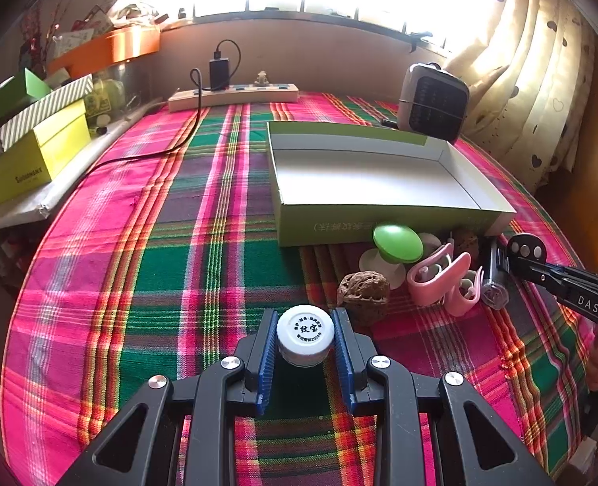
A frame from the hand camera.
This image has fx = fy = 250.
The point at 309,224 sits 14.8 cm from the camera.
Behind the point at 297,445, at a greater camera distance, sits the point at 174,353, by 2.4 cm.
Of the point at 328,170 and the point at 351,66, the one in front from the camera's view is the point at 328,170.
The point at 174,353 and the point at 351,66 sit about 68.8 cm from each other.
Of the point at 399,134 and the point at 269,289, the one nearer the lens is the point at 269,289.
